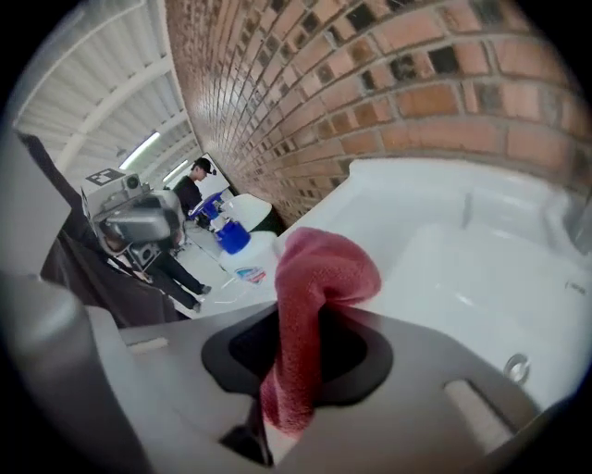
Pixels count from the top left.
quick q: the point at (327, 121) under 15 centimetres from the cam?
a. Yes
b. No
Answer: b.
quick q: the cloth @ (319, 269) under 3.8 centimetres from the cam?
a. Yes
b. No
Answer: b.
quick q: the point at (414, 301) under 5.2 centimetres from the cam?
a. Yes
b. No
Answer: b.
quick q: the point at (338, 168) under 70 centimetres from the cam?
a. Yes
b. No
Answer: a.
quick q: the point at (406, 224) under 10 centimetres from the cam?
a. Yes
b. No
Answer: b.
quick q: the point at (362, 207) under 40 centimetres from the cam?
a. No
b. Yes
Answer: b.
